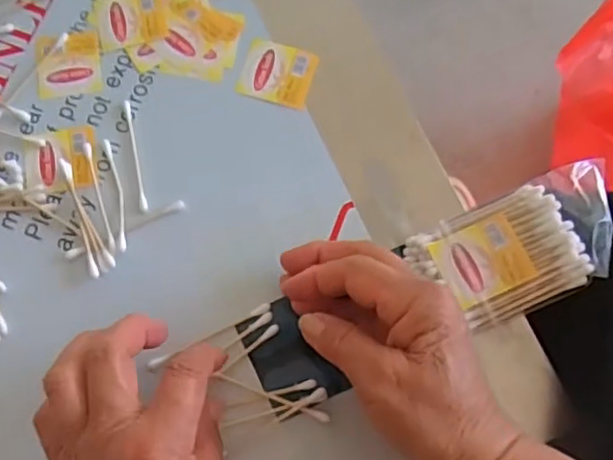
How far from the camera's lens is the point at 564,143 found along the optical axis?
0.778 meters

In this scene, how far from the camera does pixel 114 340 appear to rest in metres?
0.295

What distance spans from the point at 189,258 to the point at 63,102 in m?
0.128

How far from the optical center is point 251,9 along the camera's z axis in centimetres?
41.4

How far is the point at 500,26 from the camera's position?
91.9cm

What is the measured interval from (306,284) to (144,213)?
113 mm

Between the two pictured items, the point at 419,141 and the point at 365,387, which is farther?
the point at 419,141

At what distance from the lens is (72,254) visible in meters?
0.366

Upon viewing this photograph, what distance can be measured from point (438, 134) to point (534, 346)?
23.52 inches

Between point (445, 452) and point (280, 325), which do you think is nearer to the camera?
point (445, 452)

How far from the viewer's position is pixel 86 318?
35.9 centimetres

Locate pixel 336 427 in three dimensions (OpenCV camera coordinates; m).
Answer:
(0.016, 0.104, 0.346)

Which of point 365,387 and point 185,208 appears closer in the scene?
point 365,387

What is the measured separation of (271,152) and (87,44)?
139mm

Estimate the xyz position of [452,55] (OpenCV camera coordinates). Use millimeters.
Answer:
(202, -241, 920)

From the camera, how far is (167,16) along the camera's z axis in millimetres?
412

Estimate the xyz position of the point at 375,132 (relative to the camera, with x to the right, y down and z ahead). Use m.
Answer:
(0.041, -0.058, 0.392)

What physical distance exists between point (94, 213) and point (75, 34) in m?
0.123

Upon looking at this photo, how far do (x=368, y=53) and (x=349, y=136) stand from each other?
0.181ft

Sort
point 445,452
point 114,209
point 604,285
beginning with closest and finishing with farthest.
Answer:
point 445,452 → point 604,285 → point 114,209

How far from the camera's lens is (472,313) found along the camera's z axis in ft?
1.140

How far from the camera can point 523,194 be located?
0.356 meters

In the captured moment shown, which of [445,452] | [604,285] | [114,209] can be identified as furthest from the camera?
[114,209]
